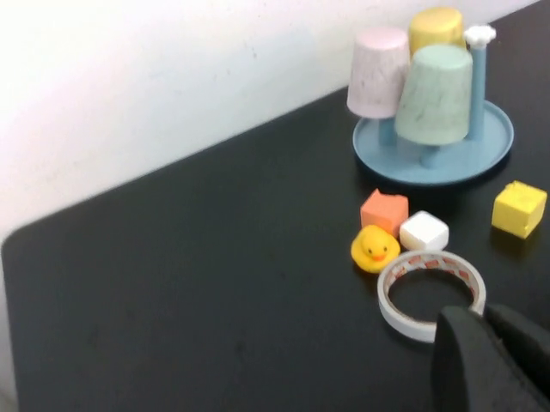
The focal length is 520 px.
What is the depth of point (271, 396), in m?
0.452
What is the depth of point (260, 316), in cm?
51.7
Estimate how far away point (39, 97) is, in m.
0.618
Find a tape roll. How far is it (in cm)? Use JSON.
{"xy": [421, 330], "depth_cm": 46.6}
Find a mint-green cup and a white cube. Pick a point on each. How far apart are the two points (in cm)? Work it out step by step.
Mint-green cup: at (432, 118), depth ≈ 55.2 cm
White cube: at (423, 232), depth ≈ 52.9 cm
Difference across the image ≈ 12.1 cm
Depth difference = 55.2 - 52.9 = 2.3 cm
Distance = √(difference across the image² + depth difference²) = √(12.1² + 2.3²) = 12.3 cm
